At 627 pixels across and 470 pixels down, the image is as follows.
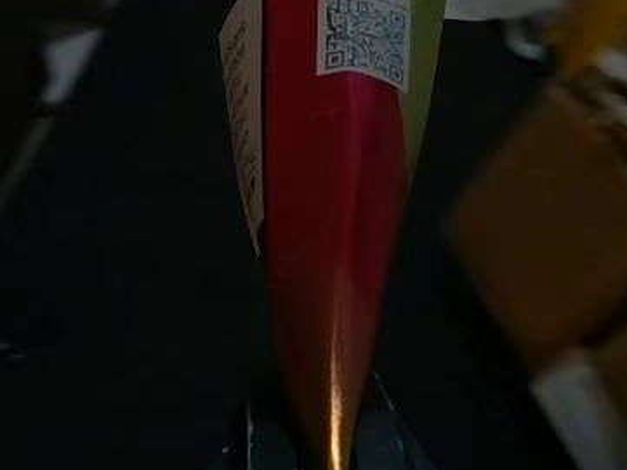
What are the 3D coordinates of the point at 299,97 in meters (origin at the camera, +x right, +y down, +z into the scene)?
(-0.002, -0.019, 0.102)

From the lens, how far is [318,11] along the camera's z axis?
0.106 metres

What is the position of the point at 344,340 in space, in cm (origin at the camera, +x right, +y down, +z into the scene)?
(0.4, 1.3, 8.4)

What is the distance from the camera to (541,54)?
4.342 ft

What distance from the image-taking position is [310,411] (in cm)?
8.2

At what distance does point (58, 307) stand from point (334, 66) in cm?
88.6

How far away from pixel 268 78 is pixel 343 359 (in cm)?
4.4

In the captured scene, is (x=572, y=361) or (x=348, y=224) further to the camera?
(x=572, y=361)

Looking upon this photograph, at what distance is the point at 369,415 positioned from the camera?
84mm

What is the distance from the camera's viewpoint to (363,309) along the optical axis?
0.287 ft

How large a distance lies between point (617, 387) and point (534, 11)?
2.830 ft

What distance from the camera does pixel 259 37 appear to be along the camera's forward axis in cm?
10.7

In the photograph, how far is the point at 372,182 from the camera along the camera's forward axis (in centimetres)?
9.6

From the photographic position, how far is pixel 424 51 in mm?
117

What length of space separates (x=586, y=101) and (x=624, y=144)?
0.276ft

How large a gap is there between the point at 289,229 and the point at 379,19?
38 millimetres

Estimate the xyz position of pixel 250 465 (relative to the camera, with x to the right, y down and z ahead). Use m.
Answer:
(-0.007, 0.026, 0.079)

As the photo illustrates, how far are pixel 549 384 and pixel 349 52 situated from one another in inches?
31.27

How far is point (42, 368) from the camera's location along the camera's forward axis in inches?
33.58
